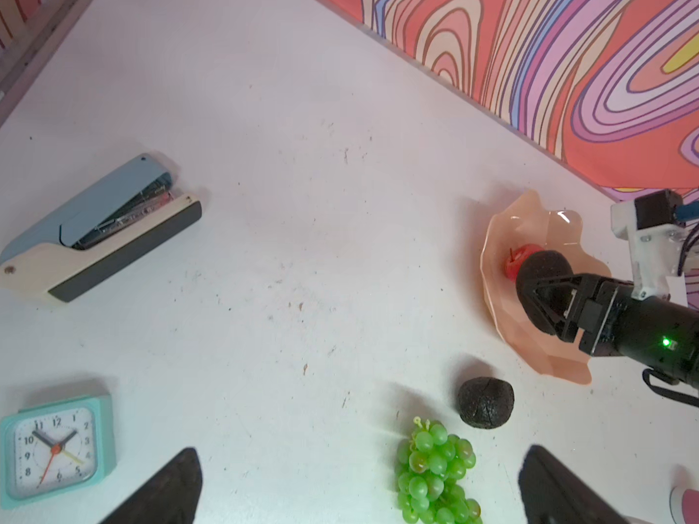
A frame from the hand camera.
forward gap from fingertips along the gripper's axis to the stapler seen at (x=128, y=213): 9 in
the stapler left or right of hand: left
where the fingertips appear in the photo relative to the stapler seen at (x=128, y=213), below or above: below
